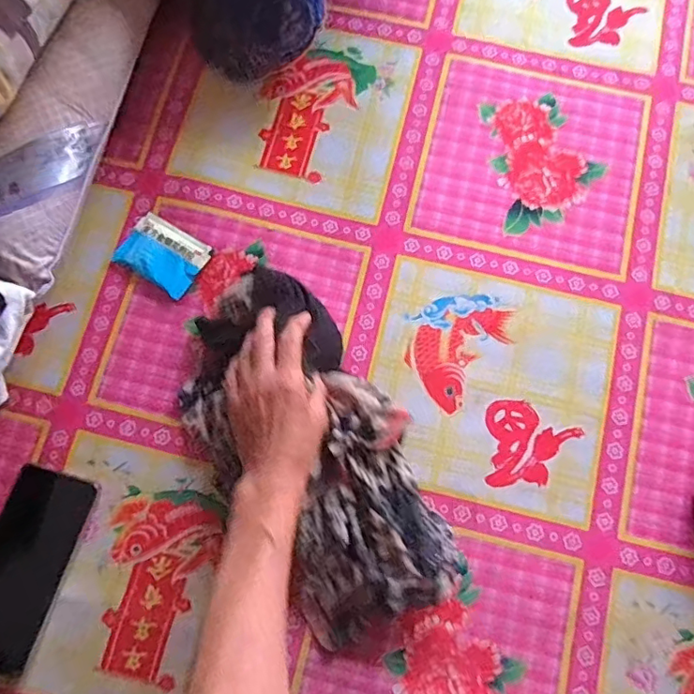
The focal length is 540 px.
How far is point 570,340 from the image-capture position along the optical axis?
53.4 cm

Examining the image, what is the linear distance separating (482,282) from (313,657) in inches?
15.04

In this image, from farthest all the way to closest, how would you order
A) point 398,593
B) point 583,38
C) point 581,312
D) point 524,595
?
point 583,38
point 581,312
point 524,595
point 398,593

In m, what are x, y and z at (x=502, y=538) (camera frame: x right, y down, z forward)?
(0.143, 0.177, 0.495)

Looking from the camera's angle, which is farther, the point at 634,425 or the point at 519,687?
the point at 634,425

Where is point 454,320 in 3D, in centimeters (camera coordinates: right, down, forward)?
(10.8, -2.7, 53.8)

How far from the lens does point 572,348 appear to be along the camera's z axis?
1.748 feet

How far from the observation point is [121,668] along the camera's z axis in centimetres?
46.3

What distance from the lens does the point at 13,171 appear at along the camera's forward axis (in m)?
0.479

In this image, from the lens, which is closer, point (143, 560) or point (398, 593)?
point (398, 593)

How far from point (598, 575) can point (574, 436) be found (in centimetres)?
12.5

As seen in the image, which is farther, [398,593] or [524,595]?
[524,595]

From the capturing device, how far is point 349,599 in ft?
1.537

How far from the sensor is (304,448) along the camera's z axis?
1.438 feet

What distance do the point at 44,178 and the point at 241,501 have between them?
0.343 meters

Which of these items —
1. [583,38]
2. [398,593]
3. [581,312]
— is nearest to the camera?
[398,593]

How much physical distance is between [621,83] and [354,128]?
0.301 m

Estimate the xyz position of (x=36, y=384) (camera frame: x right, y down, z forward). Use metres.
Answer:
(-0.304, 0.036, 0.525)

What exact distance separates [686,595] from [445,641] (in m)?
0.222

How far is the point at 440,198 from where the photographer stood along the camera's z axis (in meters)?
0.565

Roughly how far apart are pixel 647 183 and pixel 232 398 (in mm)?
483

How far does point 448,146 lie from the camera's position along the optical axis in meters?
0.577

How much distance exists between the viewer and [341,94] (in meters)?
0.593
